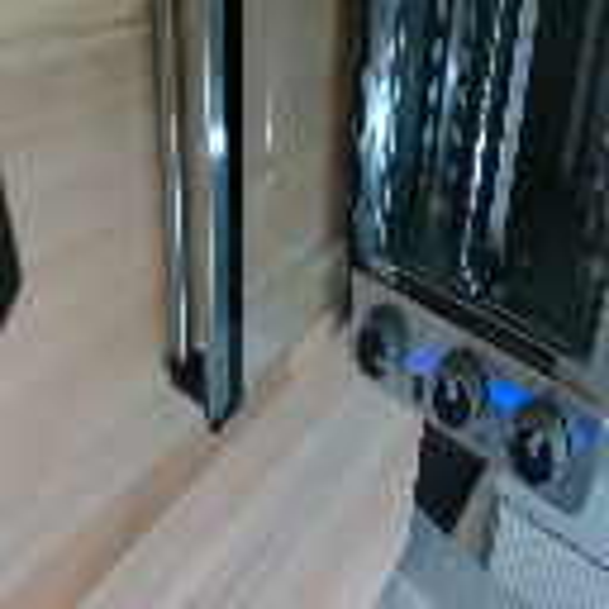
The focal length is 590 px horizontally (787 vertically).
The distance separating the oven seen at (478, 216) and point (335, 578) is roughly 14.5 inches.
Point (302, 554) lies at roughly 22.3 inches from the camera.
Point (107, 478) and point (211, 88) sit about 6.8 inches from each other.
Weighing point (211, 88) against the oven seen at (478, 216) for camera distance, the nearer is point (211, 88).
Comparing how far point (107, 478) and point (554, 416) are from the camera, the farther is point (554, 416).
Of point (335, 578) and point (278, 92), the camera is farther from point (335, 578).
